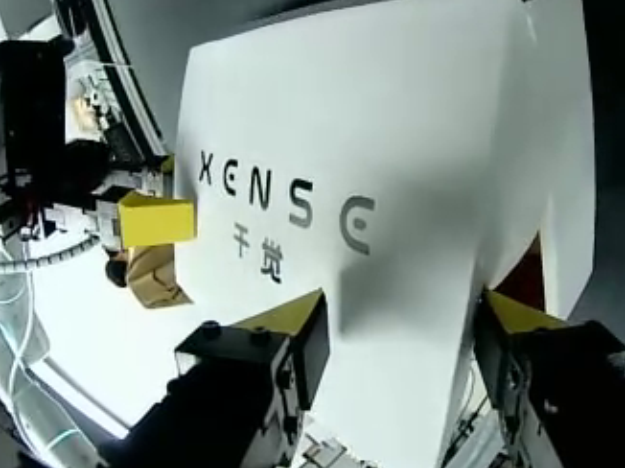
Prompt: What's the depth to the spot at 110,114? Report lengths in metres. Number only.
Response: 1.44

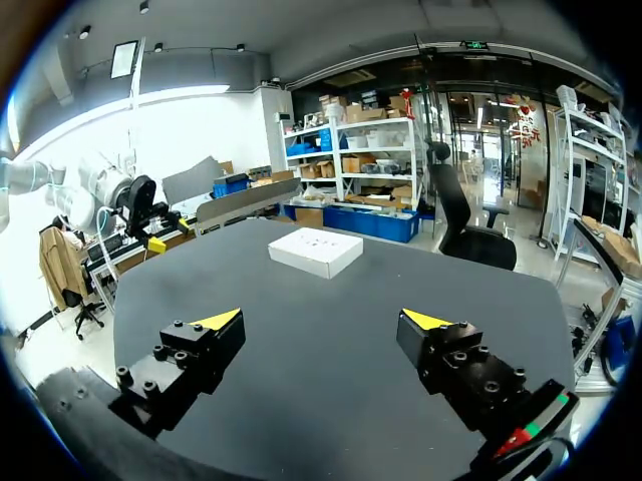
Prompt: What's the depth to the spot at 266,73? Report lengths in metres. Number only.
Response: 2.86

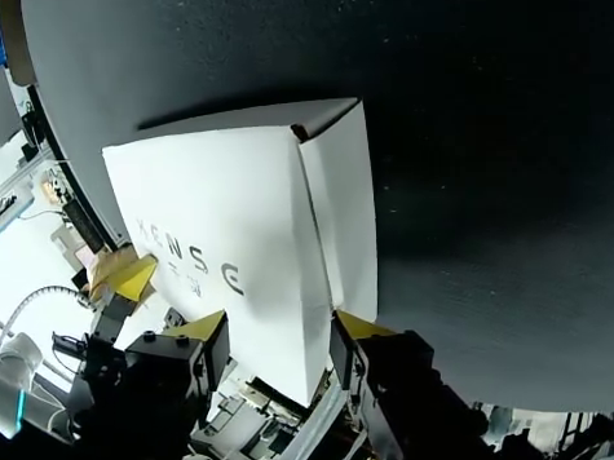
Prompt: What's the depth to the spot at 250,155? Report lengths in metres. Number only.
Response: 0.08

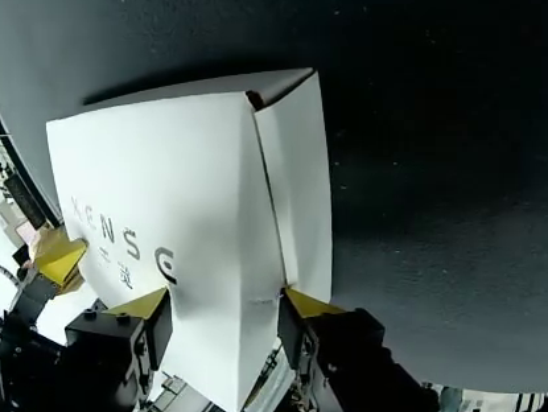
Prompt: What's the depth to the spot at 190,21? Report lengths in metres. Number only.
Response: 0.10

